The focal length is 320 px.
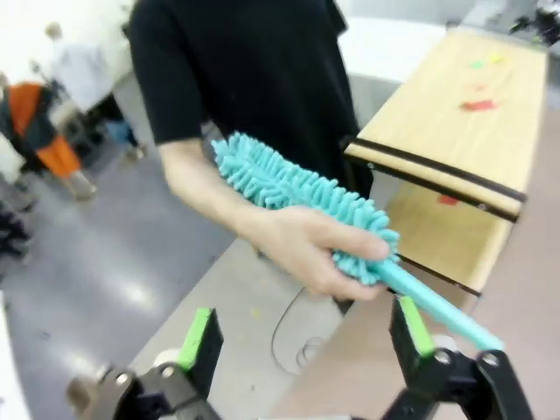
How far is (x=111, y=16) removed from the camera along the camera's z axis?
3.530 metres

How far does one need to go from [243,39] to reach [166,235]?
6.363 feet

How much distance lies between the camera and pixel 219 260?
75.17 inches

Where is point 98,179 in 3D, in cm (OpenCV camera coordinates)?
(-206.5, -39.6, 313.9)

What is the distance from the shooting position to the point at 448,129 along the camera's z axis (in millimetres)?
320

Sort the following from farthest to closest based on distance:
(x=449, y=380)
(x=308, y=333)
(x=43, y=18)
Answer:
(x=43, y=18), (x=308, y=333), (x=449, y=380)

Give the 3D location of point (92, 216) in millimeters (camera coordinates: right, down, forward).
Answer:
(-1858, 14, 2722)

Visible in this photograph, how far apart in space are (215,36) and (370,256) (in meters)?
0.432

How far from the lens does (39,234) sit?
294.5cm

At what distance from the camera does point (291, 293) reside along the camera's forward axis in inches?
63.98

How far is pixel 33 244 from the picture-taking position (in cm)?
288.5

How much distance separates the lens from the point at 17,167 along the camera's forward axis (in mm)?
3458

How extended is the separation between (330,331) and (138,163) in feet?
8.408

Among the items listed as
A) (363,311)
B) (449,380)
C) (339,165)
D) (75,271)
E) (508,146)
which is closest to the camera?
(449,380)

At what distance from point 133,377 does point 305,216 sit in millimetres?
186

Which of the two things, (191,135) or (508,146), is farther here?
(191,135)

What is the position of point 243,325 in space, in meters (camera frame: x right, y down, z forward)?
(-0.205, 0.578, 1.598)

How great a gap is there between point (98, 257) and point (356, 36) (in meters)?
2.448

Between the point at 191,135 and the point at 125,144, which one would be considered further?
the point at 125,144

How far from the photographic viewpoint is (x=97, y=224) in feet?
8.565

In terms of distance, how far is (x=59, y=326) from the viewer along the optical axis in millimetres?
1993

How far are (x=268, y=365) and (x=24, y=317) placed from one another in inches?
99.59

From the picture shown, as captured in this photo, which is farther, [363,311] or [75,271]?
[75,271]
